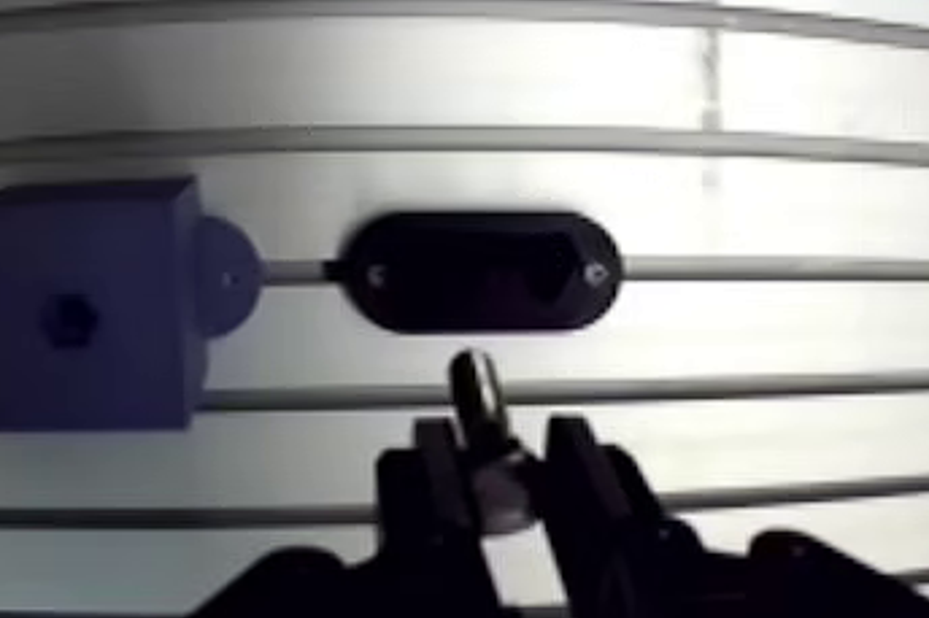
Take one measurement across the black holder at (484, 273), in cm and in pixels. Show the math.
Physical span: about 11.2 cm
Edge pixels: (328, 272), (625, 272)
Span in the image = 625 - 328 = 297 px
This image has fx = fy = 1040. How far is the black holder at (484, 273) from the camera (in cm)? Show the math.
Depth = focal length * physical span / span in the image = 1040 * 11.2 / 297 = 39.2 cm
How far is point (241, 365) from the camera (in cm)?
39.9
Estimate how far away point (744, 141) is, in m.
0.38
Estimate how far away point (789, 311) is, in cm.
39.4
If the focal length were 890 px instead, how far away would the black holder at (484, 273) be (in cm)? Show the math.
Depth = focal length * physical span / span in the image = 890 * 11.2 / 297 = 33.6 cm
